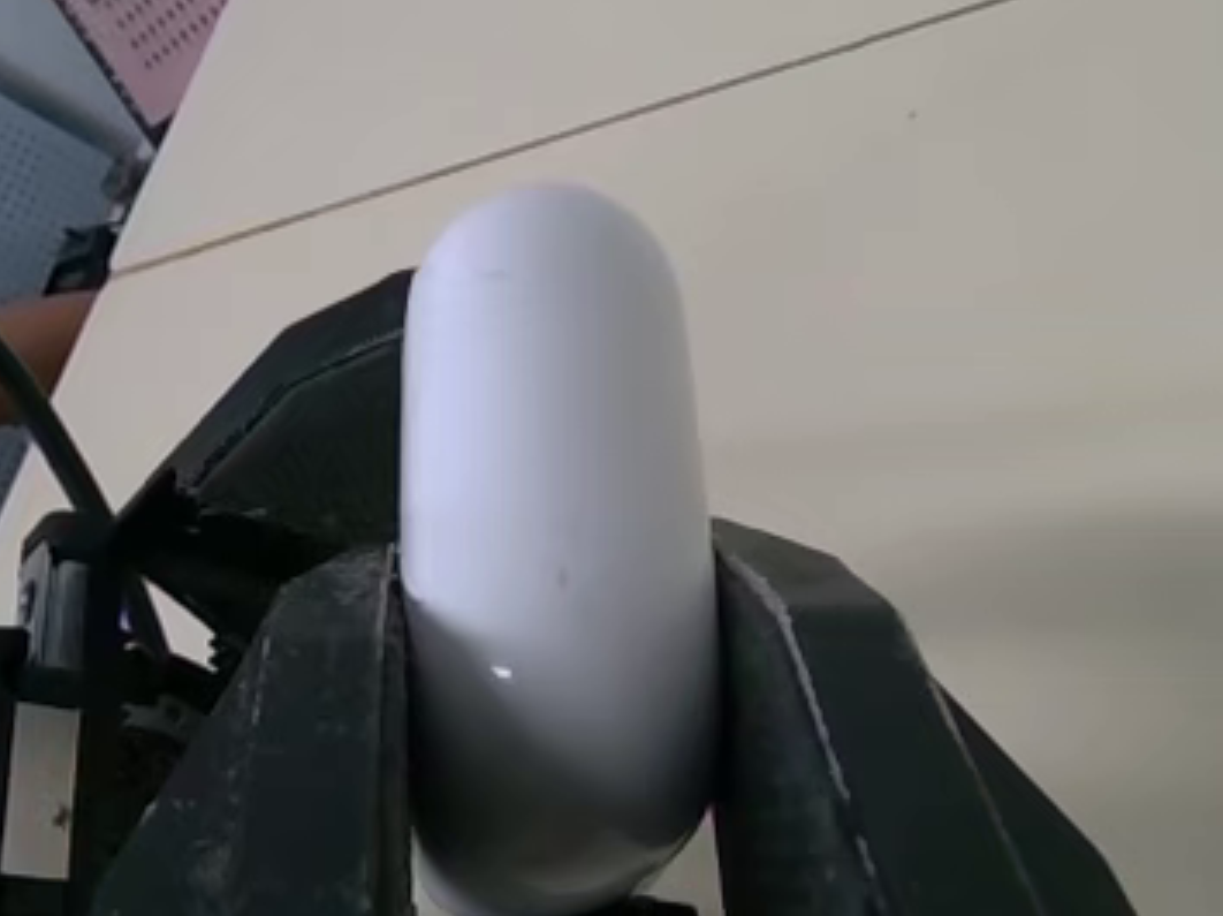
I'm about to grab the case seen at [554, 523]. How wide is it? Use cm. 1.9
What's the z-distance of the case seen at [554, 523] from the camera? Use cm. 8.1
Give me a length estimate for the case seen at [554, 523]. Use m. 0.047
